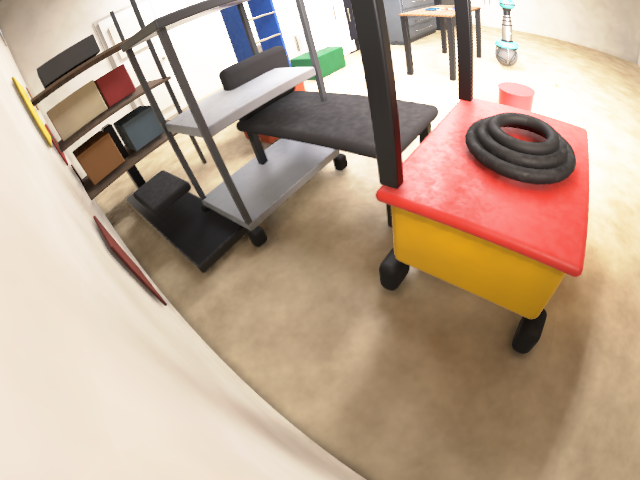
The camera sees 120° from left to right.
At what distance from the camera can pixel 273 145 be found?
2407mm

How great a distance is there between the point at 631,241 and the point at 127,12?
6433mm

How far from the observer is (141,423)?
16.4cm

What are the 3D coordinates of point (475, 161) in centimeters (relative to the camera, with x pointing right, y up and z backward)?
(61.0, 30.8, -106.8)

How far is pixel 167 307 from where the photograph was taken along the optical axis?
1.255m

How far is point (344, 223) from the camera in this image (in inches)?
73.17

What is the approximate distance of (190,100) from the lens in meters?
1.206

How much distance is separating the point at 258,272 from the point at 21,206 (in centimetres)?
151.4

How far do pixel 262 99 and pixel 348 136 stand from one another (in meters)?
0.522

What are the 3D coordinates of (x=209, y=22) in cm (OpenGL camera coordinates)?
(-201.9, 397.4, -435.1)

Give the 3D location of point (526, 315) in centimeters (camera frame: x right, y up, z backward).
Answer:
(79.9, -29.2, -97.2)

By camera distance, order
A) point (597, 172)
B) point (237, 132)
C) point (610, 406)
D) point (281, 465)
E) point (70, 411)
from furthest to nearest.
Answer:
point (237, 132) → point (597, 172) → point (610, 406) → point (281, 465) → point (70, 411)

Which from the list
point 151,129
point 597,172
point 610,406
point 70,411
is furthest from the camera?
point 151,129

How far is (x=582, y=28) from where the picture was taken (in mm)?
4052

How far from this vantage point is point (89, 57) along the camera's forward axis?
1674 mm

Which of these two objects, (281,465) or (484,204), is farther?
(484,204)

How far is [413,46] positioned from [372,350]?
5.500 m

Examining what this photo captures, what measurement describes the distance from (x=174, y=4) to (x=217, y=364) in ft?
18.464

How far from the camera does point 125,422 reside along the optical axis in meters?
0.146

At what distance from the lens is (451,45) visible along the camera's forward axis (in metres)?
2.847

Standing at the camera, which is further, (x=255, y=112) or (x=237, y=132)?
(x=237, y=132)

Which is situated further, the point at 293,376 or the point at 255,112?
the point at 255,112

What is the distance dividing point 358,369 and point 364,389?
0.096 m
